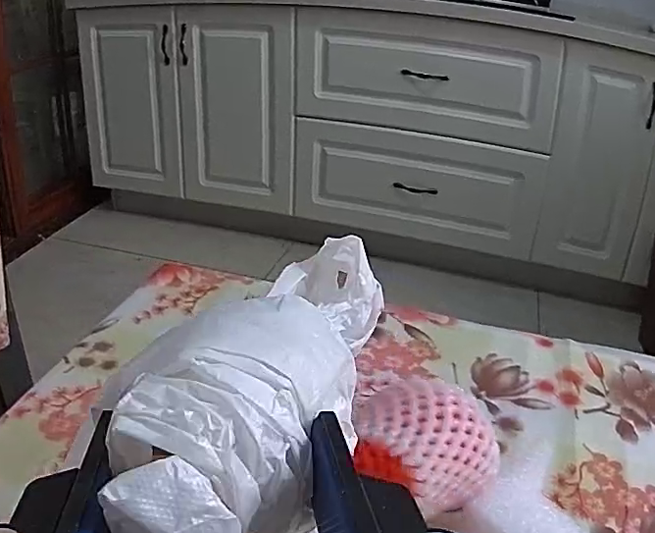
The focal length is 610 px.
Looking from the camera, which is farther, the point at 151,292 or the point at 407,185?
the point at 407,185

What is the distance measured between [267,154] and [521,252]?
81.4 centimetres

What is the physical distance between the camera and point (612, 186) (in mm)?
1547

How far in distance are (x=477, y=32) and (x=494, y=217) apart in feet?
1.70

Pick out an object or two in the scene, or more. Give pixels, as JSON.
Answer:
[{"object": "foam fruit net", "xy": [429, 436]}]

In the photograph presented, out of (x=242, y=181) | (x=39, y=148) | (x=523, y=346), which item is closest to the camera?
(x=523, y=346)

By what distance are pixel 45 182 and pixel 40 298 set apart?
672mm

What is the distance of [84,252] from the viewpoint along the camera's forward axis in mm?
1863

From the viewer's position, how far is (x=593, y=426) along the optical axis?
0.39 metres

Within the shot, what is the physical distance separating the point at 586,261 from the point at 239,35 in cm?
119.9

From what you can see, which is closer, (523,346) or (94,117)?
(523,346)

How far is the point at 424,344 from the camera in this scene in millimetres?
473

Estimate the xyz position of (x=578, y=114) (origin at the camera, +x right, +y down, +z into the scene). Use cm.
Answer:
(68.4, -40.1, 149.3)

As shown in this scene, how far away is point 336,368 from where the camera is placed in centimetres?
12.8

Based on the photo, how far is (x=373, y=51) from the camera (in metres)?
1.58

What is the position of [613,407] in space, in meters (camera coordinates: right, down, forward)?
(0.220, 0.102, 0.413)

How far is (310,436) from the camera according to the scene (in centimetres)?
11.2

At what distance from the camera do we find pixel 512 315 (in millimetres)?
1661
